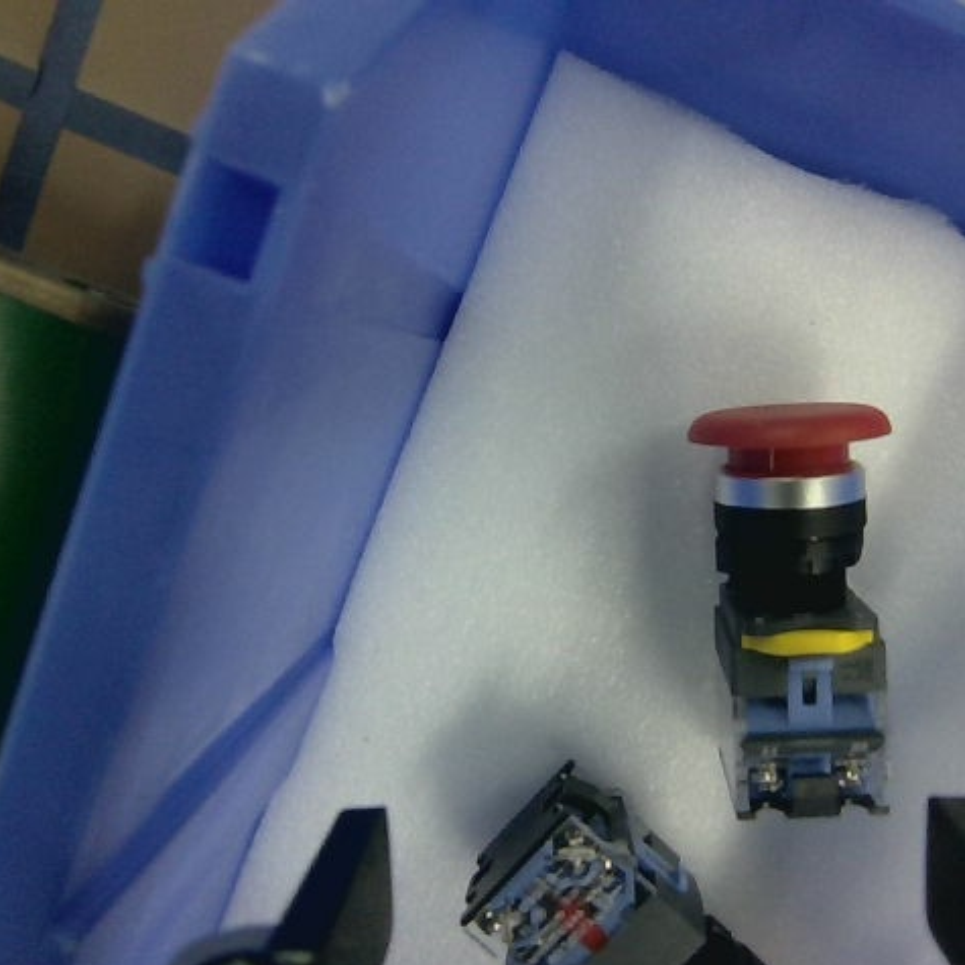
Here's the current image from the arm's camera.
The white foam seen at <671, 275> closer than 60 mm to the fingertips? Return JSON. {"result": false}
